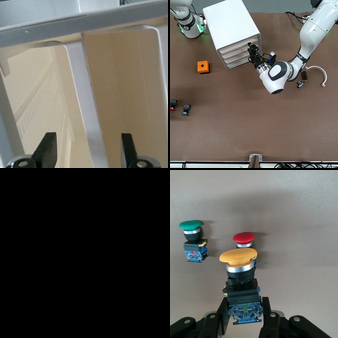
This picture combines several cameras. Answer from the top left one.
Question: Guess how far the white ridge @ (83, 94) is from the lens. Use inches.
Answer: 6.4

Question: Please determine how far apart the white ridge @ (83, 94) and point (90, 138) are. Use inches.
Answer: 1.4

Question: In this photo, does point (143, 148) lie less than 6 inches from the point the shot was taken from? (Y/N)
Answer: N.

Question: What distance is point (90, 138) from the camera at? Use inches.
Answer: 6.8

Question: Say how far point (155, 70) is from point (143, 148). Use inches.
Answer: 4.6

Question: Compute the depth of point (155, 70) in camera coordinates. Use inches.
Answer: 7.2

